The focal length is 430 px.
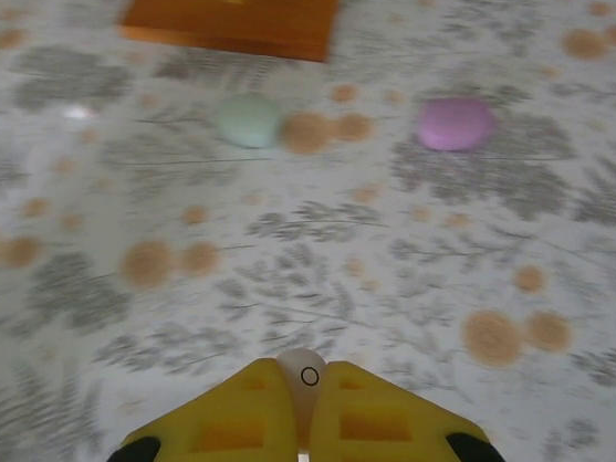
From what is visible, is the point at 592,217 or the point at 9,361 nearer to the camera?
the point at 9,361

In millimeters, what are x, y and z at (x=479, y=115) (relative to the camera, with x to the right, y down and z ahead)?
(139, -94, 350)

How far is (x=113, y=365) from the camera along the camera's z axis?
30.5 cm

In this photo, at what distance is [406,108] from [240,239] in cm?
18.9

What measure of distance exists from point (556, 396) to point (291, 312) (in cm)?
18.7

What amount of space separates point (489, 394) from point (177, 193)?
278mm

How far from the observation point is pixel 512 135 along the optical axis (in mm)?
373

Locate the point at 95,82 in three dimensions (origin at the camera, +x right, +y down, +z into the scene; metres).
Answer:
(-0.207, -0.145, 0.410)

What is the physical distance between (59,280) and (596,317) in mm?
401

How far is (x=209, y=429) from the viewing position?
2.76 inches

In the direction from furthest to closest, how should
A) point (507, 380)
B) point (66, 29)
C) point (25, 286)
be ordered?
point (66, 29)
point (25, 286)
point (507, 380)

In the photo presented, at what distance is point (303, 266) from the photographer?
331 millimetres

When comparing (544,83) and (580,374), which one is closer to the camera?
(580,374)

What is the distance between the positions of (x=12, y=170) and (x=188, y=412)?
0.396m

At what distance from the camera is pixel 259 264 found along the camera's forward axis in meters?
0.332

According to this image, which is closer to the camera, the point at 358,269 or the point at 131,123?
the point at 358,269

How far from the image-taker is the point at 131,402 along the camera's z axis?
0.295m

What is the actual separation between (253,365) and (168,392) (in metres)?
0.240

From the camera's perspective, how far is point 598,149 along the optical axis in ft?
1.199

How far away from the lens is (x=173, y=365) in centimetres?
30.4

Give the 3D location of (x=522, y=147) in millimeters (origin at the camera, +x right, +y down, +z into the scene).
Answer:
(182, -71, 368)

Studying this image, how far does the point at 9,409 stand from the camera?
0.966ft

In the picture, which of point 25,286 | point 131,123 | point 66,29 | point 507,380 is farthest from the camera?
point 66,29
